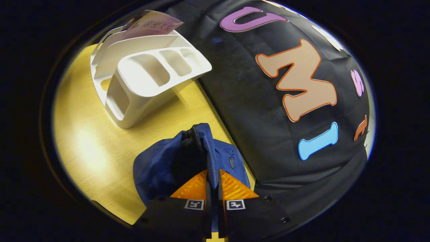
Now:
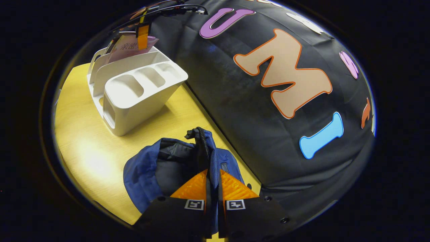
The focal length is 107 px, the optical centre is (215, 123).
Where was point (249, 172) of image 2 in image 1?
[247, 168]
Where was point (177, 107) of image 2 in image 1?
[186, 97]
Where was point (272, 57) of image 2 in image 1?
[292, 64]
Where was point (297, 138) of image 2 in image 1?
[297, 140]
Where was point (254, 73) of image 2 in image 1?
[272, 75]
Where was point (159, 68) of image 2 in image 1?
[181, 53]
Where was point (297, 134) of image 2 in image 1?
[298, 136]
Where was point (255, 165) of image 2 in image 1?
[253, 161]
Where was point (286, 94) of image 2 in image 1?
[296, 100]
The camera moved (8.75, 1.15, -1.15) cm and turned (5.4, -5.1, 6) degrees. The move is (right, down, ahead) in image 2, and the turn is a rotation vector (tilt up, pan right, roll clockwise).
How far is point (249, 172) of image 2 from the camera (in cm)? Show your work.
Same point in image 1: (247, 168)
Lens distortion: too large to triangulate
Depth by eye ≈ 62.1 cm
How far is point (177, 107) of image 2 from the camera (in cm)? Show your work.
Same point in image 1: (186, 97)
Lens distortion: too large to triangulate
Depth by eye ≈ 50.1 cm
